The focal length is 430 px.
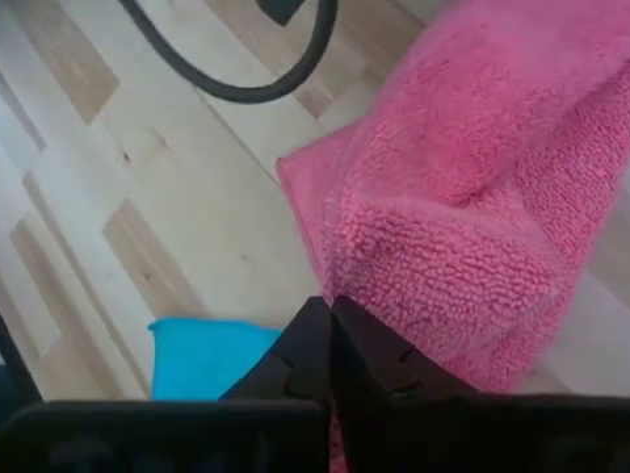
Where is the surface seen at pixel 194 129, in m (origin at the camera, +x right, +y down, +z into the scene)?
(-0.085, -0.075, 0.294)

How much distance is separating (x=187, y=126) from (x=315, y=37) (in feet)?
0.349

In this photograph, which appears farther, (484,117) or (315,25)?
(315,25)

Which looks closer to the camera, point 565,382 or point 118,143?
point 565,382

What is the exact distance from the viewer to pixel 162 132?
0.998 feet

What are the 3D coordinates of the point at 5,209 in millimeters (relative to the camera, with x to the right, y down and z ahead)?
(-281, -25, 363)

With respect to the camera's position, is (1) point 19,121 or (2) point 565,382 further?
(1) point 19,121

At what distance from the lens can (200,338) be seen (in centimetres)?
27.9

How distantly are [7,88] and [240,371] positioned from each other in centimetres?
34.2

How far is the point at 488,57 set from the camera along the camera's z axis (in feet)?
0.542

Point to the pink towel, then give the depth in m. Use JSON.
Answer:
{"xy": [387, 284], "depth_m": 0.122}

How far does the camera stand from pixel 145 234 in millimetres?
305

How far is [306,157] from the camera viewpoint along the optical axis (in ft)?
0.858

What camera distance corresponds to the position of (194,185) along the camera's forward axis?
292 millimetres

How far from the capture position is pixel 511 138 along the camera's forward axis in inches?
6.61

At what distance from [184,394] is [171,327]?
0.046 m

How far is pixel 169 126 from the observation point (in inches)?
11.89

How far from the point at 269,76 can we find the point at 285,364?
0.795ft
